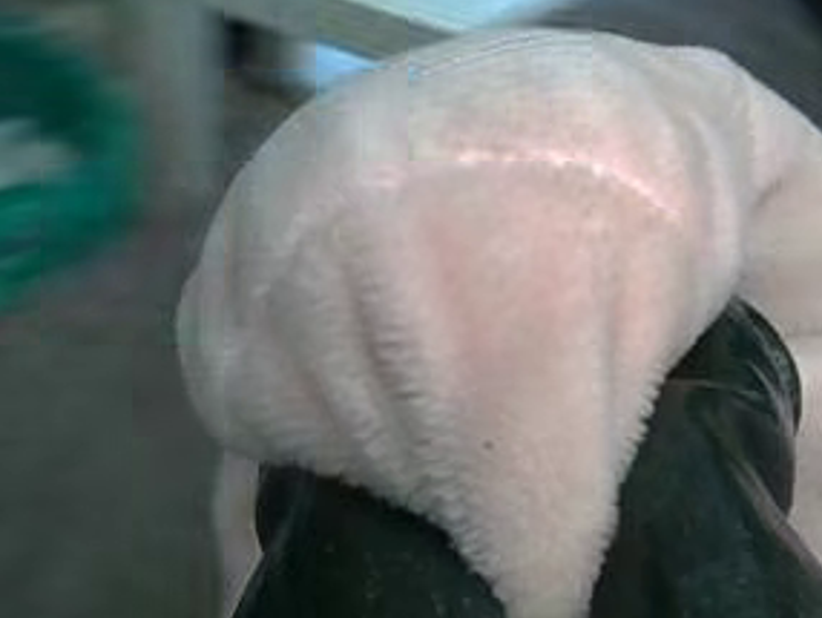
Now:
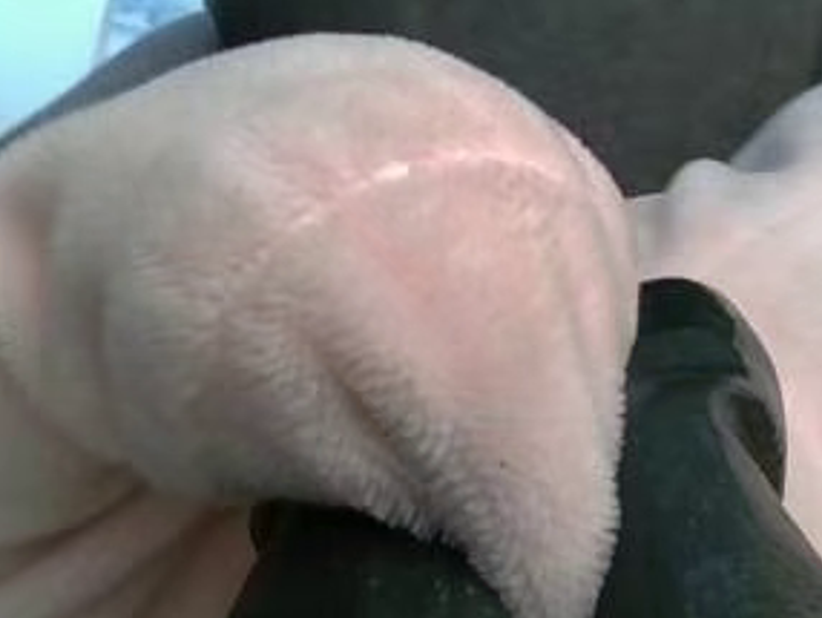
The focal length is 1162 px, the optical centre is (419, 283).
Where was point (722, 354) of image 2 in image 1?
on the gripper
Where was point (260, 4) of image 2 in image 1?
out of view
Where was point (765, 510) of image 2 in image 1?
on the gripper
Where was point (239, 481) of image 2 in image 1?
on the gripper
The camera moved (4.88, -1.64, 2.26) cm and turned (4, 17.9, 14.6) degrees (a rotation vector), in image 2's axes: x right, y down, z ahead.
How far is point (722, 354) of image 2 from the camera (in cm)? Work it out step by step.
Match in image 1: it moves with the camera, so can't triangulate
Depth ≈ 7.2 cm
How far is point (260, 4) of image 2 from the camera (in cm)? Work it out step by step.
Match in image 1: out of view, so can't triangulate
Depth ≈ 54.3 cm
